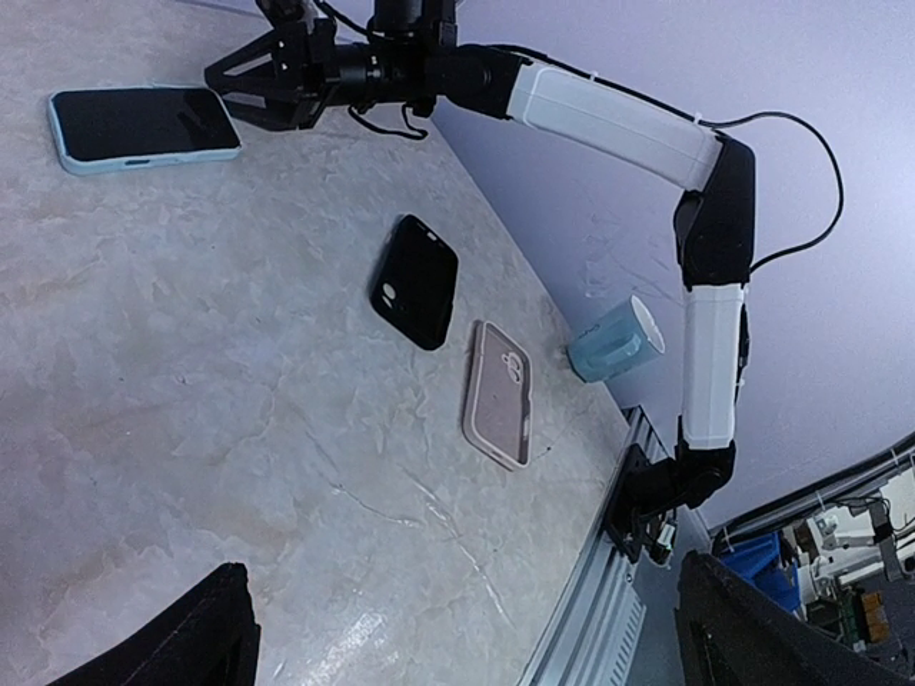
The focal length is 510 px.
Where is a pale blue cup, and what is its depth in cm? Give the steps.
Location: (624, 342)
Edges: (599, 320), (629, 369)
Size in pixels = sqrt((629 - 599)^2 + (369 - 320)^2) = 57 px
Physical size ≈ 7.2 cm
Distance from the camera = focal length * physical size / size in pixels = 510 * 7.2 / 57 = 64.4 cm
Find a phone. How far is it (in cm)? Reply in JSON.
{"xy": [116, 129], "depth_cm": 26.5}
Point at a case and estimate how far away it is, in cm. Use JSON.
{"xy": [496, 406], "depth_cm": 46.4}
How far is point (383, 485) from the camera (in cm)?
32.5
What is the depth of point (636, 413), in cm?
75.7
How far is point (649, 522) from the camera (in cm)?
56.9
